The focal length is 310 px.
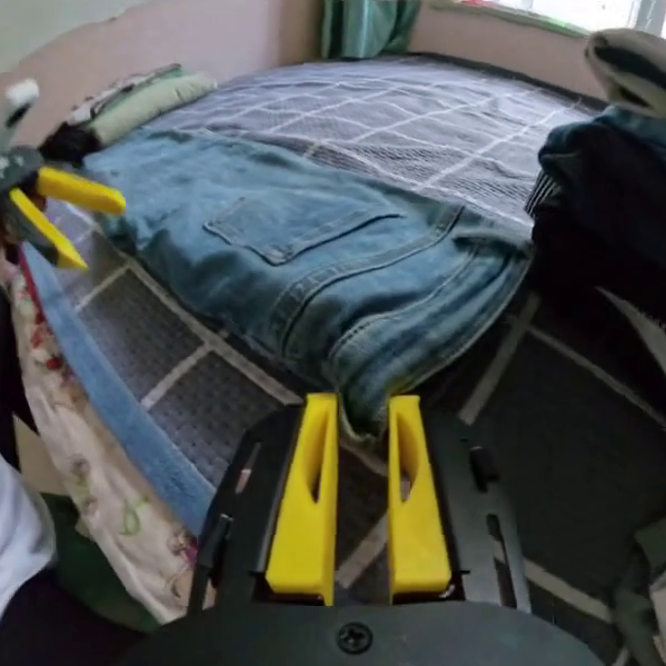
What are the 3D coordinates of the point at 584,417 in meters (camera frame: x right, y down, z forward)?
(0.162, 0.048, 0.153)

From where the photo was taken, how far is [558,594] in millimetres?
93

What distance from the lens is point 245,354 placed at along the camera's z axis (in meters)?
0.212

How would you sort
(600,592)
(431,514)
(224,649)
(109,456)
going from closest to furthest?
1. (224,649)
2. (431,514)
3. (600,592)
4. (109,456)

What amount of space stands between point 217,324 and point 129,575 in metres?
0.186

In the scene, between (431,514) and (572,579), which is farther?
(572,579)

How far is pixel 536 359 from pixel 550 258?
0.072 metres

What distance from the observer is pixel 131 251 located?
0.312 meters

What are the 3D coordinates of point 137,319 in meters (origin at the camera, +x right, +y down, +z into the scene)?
(-0.169, -0.018, 0.247)

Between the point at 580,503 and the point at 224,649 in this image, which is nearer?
the point at 224,649

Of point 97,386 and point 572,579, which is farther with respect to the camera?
point 97,386

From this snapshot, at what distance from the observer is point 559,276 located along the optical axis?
7.30 inches

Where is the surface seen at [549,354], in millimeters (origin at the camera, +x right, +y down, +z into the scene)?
(153, 9, 187)

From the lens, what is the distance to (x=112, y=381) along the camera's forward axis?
211 mm

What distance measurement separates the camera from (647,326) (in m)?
0.135

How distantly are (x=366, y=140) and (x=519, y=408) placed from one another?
454 millimetres

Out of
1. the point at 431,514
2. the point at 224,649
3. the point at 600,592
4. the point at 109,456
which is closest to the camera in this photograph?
the point at 224,649

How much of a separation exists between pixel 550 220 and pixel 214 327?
9.58 inches

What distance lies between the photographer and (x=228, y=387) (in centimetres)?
19.7

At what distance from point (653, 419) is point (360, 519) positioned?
22.1 centimetres

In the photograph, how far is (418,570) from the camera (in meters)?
0.051

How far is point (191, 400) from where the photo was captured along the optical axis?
0.193 meters

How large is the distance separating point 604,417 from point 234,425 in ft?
0.794
